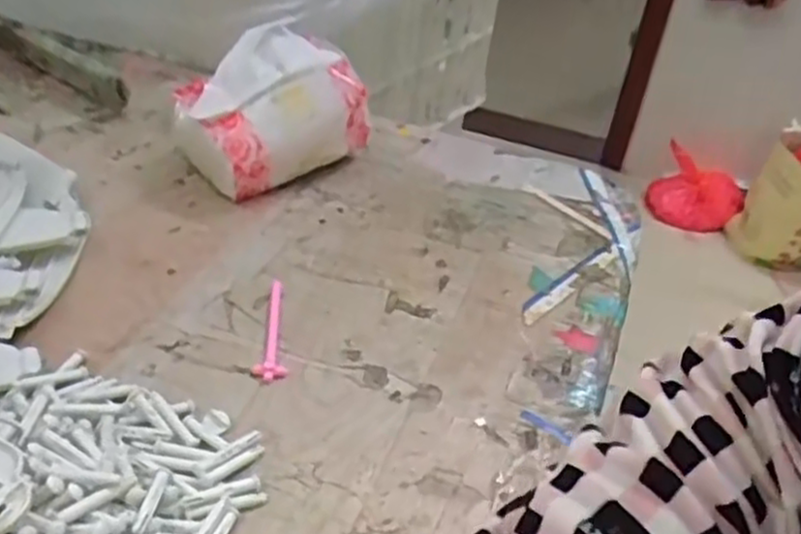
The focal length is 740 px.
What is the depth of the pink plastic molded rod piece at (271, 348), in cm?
46.0
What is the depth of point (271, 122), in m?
0.53
